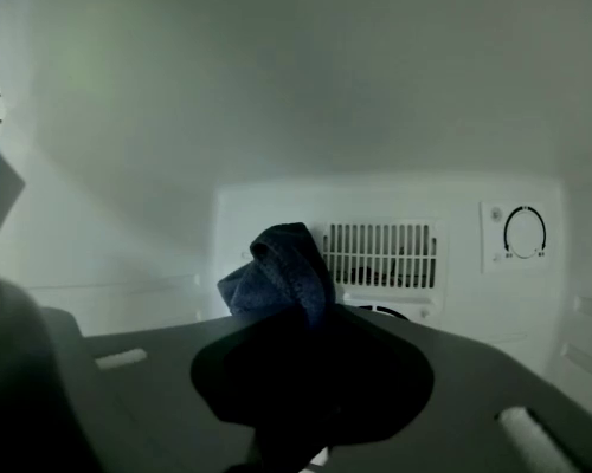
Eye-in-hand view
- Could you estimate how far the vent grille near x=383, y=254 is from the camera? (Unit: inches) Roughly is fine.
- 5 in
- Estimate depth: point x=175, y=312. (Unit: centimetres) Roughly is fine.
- 16 cm
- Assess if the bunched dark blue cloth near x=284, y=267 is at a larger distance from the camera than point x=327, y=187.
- no
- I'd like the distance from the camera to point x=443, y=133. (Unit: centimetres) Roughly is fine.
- 6 cm
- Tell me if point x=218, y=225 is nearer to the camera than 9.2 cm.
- no
